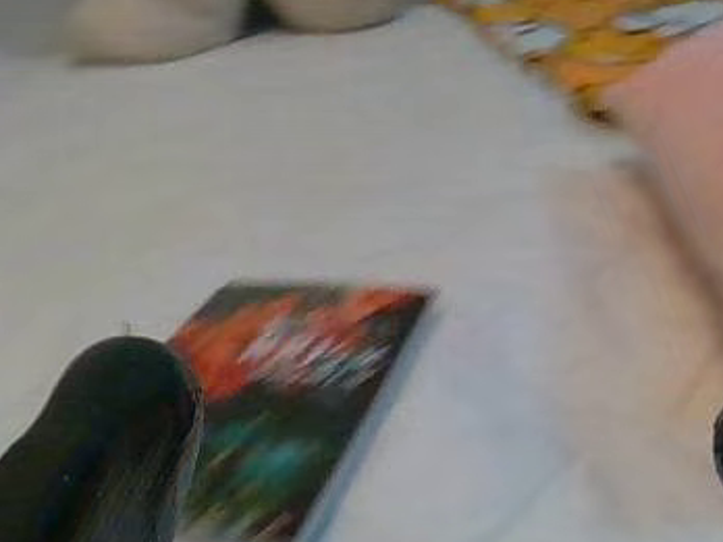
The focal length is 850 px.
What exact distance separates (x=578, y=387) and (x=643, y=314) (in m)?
0.08

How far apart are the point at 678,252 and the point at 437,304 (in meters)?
0.16

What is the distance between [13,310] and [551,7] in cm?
84.1

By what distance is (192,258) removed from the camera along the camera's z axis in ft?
1.99

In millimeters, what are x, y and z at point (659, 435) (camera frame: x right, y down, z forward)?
(138, 76, 382)

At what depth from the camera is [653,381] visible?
418 millimetres

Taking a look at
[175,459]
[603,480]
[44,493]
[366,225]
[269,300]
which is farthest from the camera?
[366,225]

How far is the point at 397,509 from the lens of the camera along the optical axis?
0.35m

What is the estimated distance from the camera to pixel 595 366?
0.43 meters

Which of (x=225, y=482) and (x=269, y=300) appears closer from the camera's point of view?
(x=225, y=482)

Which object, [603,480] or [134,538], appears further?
[603,480]

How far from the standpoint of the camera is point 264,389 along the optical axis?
422 mm

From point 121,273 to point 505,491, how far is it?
0.34 m

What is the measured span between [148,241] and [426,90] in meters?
0.38

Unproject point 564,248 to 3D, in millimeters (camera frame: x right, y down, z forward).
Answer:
(134, -14, 559)

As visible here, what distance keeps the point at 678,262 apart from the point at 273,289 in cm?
25.1

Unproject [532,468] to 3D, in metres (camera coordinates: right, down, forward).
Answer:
(0.077, 0.089, 0.371)

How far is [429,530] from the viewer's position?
0.34 m

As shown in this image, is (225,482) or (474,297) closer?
(225,482)

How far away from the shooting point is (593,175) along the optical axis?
0.66 metres

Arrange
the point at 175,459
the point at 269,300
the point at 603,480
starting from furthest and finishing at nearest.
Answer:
the point at 269,300 → the point at 603,480 → the point at 175,459

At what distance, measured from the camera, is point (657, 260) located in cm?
53.0

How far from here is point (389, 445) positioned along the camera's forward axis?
390 millimetres
